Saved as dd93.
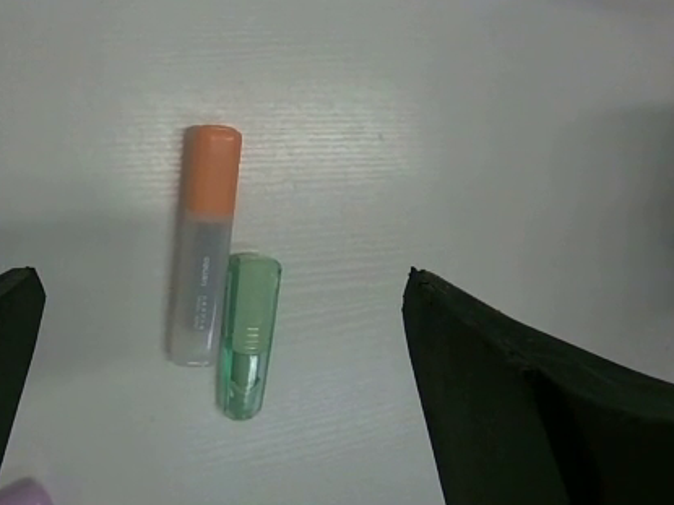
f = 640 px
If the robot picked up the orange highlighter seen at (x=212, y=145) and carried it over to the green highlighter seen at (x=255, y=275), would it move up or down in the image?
down

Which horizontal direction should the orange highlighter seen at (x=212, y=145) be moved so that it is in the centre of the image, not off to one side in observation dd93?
right

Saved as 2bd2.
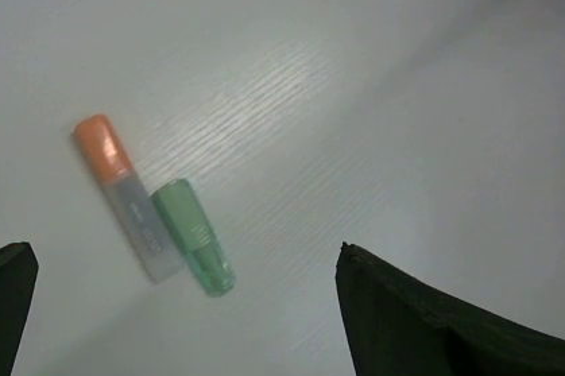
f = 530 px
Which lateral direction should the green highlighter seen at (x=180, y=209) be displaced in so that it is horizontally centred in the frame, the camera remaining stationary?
right

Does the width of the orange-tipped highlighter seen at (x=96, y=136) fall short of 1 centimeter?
no

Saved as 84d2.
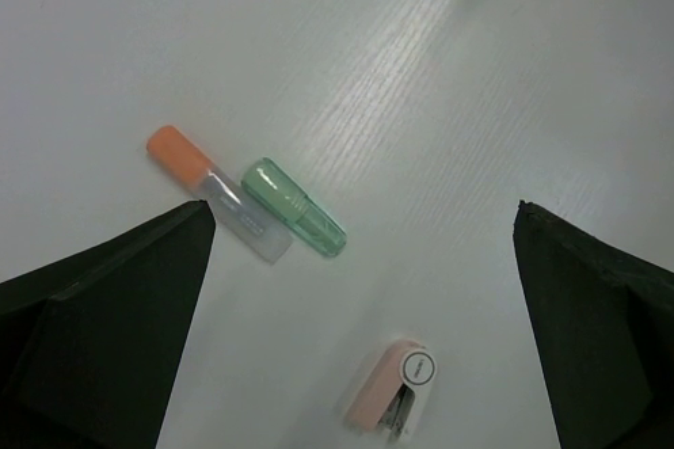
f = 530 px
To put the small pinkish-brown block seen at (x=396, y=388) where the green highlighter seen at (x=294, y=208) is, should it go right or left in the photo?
left

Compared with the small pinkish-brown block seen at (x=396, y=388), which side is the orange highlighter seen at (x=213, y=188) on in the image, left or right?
left

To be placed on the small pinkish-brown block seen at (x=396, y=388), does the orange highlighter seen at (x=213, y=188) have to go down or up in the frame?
down

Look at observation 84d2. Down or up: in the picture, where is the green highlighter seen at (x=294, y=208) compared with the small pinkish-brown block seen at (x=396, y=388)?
up

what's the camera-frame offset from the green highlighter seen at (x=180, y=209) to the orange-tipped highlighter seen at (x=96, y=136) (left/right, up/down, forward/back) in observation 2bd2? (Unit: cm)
left by 5.4 centimeters; up by 4.8 centimeters; back by 1.2 centimeters

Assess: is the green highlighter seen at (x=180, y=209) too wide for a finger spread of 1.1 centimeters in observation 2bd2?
yes

